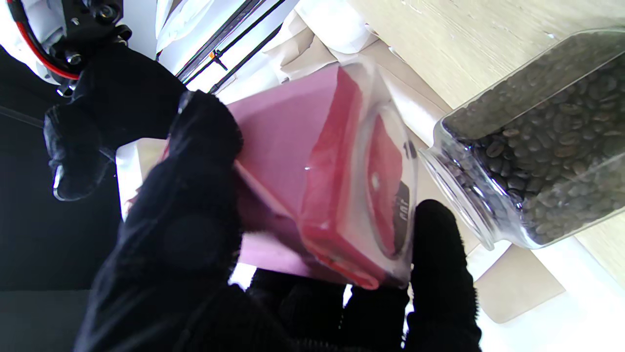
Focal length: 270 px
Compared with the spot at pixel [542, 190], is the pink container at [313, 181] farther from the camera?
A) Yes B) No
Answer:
B)
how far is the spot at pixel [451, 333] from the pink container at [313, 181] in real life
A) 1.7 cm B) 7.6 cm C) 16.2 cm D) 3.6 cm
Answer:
B)
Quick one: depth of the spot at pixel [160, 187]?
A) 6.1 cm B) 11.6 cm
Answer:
A)
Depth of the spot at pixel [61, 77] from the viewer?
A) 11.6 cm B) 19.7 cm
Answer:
B)
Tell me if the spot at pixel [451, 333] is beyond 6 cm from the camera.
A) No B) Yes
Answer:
B)
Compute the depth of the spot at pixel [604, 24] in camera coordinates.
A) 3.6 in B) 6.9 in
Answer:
B)
